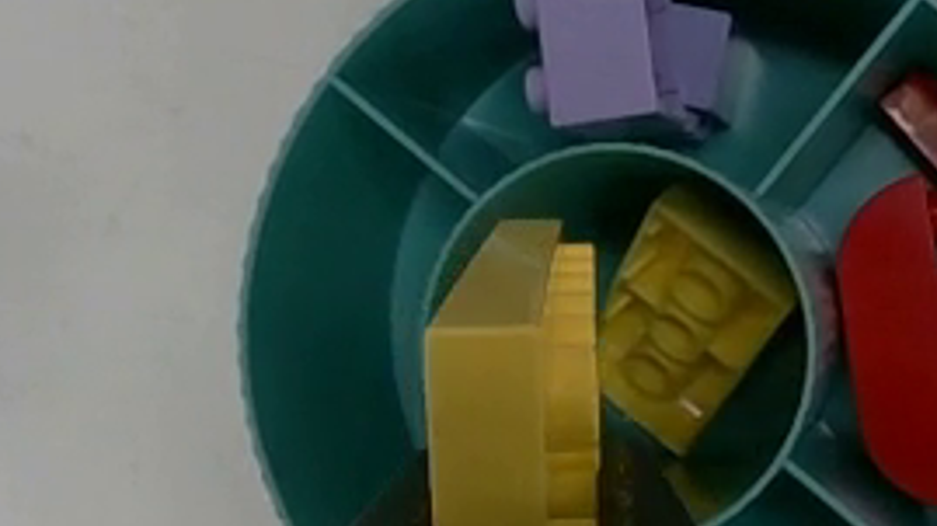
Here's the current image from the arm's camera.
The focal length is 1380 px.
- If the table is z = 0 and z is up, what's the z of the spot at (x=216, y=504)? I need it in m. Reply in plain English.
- The spot at (x=216, y=504) is 0.000 m above the table.
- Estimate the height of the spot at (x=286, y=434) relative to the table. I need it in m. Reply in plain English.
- Relative to the table, the height of the spot at (x=286, y=434) is 0.087 m.
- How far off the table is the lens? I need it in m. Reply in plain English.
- The camera is 0.324 m above the table.
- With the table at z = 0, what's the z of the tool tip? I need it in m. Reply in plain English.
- The tool tip's height over the table is 0.180 m.
